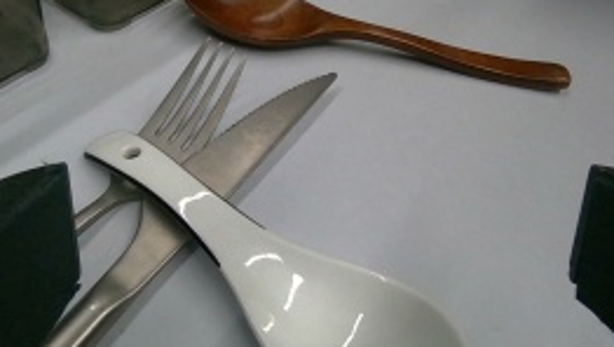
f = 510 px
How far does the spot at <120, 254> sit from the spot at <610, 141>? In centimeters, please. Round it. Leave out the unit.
20

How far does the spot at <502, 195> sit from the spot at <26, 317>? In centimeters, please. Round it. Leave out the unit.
17

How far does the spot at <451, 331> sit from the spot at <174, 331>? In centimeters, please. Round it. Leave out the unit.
7

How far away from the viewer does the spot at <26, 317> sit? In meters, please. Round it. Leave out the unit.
0.07

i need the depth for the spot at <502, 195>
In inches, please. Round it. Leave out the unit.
8

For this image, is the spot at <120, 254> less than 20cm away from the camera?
yes

